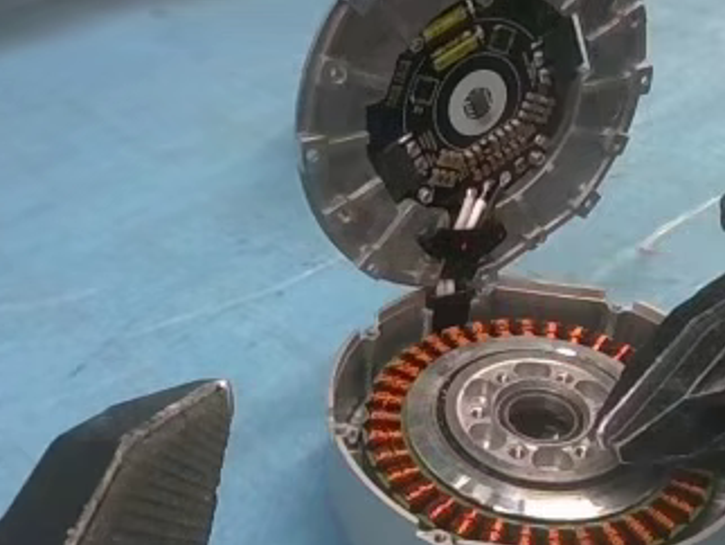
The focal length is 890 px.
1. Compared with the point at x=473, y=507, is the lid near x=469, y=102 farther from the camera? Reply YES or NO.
YES
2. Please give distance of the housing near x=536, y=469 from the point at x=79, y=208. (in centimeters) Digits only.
20.5
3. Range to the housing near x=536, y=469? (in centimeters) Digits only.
17.1
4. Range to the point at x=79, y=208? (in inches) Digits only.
12.4
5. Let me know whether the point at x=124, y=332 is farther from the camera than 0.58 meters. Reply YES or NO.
NO
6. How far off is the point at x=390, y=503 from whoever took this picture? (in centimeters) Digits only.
16.0
